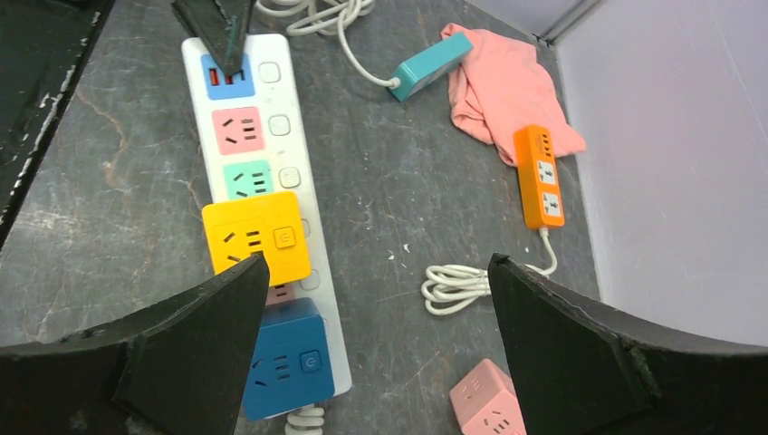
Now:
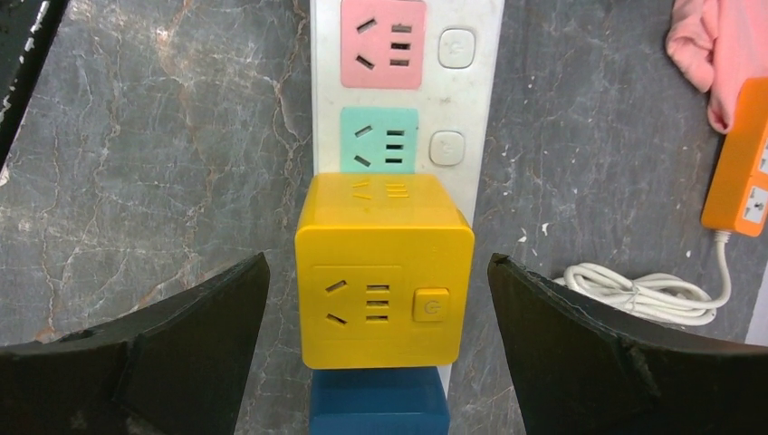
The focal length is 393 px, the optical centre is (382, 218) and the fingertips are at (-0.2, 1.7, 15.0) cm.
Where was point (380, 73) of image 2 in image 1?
[241, 145]
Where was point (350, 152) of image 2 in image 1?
[233, 190]
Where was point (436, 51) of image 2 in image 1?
[268, 128]
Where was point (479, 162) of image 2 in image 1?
[312, 184]
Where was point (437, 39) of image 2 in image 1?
[268, 123]
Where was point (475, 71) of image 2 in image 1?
[293, 134]
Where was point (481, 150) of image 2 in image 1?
[313, 179]
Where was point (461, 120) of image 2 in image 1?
[293, 160]
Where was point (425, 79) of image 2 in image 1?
[266, 143]
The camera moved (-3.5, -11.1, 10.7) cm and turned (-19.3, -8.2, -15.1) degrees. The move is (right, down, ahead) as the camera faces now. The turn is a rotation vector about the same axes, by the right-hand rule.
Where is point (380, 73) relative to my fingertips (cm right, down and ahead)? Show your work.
Same point in image 1: (241, 145)
Lens distortion: small
Without the rotation = (241, 145) rotated by (19.3, 8.2, 15.1) degrees = (331, -32)
Parallax in y = -32 - 73 = -105 px
Pixels from centre = -32 - 218 = -250 px
Depth = (focal length · move down - pixels from centre · move ahead) / parallax = (393 · (-11.1) - (-250) · 10.7) / (-105) = (-4362.3 - (-2675)) / (-105) = -1687.3 / (-105) = 16.1 cm
Right of the camera = (x - centre x) · depth / focal length = (380 - 382) · 16.1 / 393 = -0.1 cm
Down from the camera = (y - centre y) · depth / focal length = (73 - 218) · 16.1 / 393 = -5.9 cm
Offset = (right, down, depth) - fingertips = (-0.1, -5.9, 16.1) - (-0.2, 1.7, 15.0) = (0.1, -7.6, 1.1) cm
Between the fingers? no
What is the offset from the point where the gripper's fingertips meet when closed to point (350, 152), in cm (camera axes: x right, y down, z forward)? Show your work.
Same point in image 1: (233, 190)
Lens distortion: small
Without the rotation = (233, 190) rotated by (19.3, 8.2, 15.1) degrees = (314, 20)
Parallax in y = 20 - 152 = -132 px
Pixels from centre = 20 - 218 = -198 px
Depth = (focal length · move down - pixels from centre · move ahead) / parallax = (393 · (-11.1) - (-198) · 10.7) / (-132) = (-4362.3 - (-2118.6)) / (-132) = -2243.7 / (-132) = 17.0 cm
Right of the camera = (x - centre x) · depth / focal length = (350 - 382) · 17.0 / 393 = -1.4 cm
Down from the camera = (y - centre y) · depth / focal length = (152 - 218) · 17.0 / 393 = -2.9 cm
Offset = (right, down, depth) - fingertips = (-1.4, -2.9, 17.0) - (-0.2, 1.7, 15.0) = (-1.2, -4.6, 2.0) cm
Between the fingers? no
